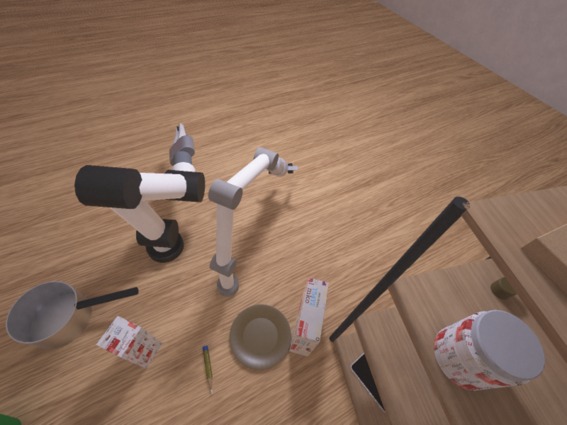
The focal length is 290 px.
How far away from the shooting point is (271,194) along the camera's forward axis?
1209 millimetres

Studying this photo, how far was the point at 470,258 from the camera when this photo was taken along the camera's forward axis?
3.596 ft

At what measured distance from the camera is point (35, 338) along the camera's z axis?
828mm

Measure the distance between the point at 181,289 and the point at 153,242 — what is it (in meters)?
0.18

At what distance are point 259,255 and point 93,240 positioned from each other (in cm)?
59.5

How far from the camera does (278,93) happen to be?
1.65 metres

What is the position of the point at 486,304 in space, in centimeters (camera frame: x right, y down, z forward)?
(35.4, 16.0, 49.8)

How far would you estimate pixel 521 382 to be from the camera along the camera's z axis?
347mm

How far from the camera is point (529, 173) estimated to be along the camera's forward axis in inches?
55.35

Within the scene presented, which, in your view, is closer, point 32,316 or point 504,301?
point 504,301

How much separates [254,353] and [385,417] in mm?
394

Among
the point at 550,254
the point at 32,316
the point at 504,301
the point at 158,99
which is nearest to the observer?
the point at 550,254

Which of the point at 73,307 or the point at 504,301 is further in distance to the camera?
the point at 73,307

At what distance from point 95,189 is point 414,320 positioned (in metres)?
0.67

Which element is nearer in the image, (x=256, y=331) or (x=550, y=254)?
(x=550, y=254)

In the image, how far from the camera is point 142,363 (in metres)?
0.77

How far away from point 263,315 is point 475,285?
602 mm

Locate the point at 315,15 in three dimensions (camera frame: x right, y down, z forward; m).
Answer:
(0.257, -1.611, 2.333)

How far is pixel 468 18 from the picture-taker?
6.593 feet

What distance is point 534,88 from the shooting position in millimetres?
1822

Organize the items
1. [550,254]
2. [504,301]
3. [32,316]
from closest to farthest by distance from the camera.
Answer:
[550,254] < [504,301] < [32,316]

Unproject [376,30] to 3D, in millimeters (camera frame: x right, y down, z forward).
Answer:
(734, -1438, 2252)

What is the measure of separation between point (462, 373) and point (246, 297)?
26.34 inches
